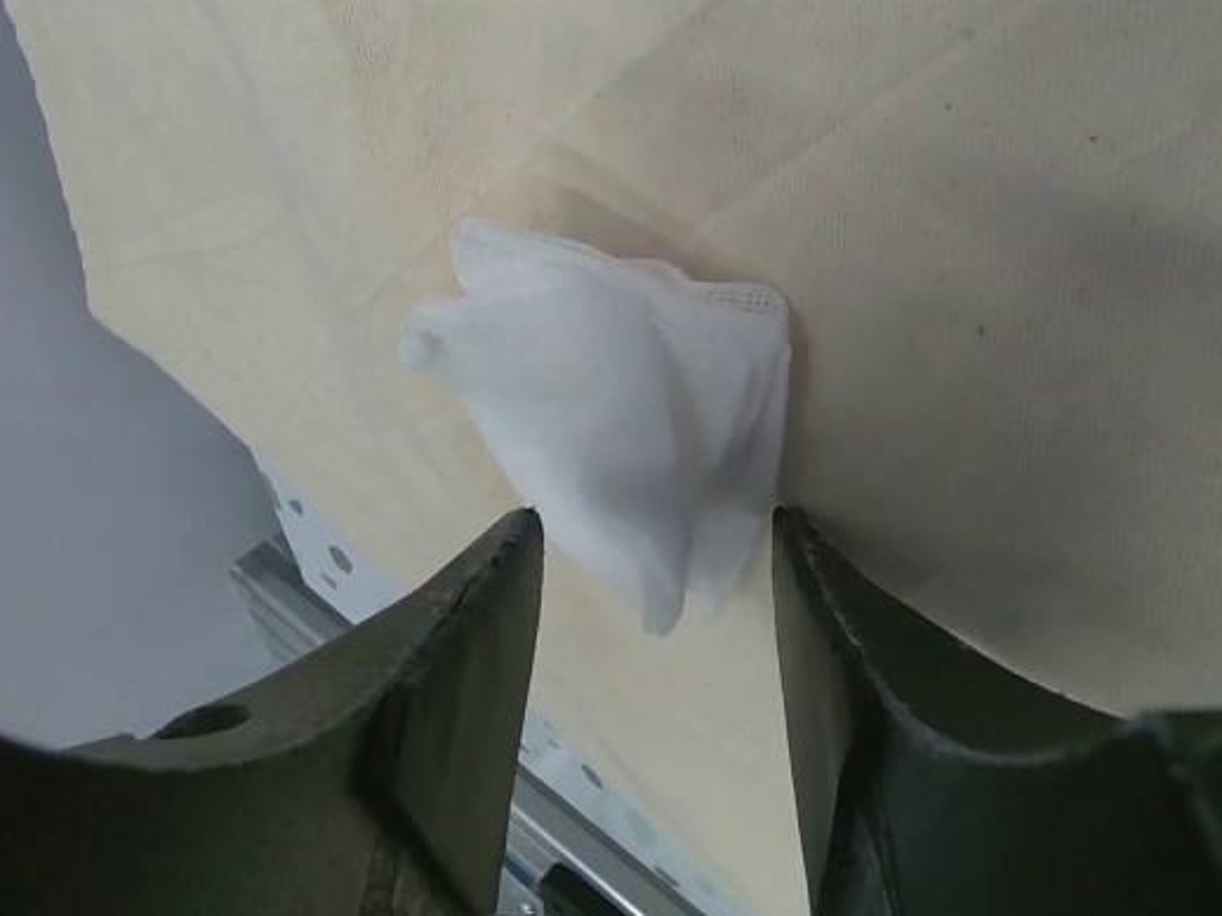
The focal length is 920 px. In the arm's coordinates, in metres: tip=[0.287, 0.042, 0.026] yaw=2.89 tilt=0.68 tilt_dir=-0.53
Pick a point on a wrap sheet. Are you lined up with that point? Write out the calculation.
Wrap sheet: pixel (1058, 93)
Spot straight below the gripper: (659, 521)
Error right in the picture: about 0.042 m
Error up in the picture: about 0.078 m
Picture right, in the arm's axes = (cos(yaw), sin(yaw)) = (cos(2.89), sin(2.89)) = (-0.969, 0.249)
Picture up, in the arm's axes = (-sin(yaw), cos(yaw)) = (-0.249, -0.969)
Move = error right * picture right + error up * picture up = 0.042 * (-0.969, 0.249) + 0.078 * (-0.249, -0.969) = (-0.060, -0.065) m
Target = tip + move = (0.287, 0.042) + (-0.060, -0.065) = (0.227, -0.023) m
Distance to move = sqrt((-0.060)^2 + (-0.065)^2) = 0.088 m
Lined up (within 0.02 m)? 0.088 >= 0.02, so no
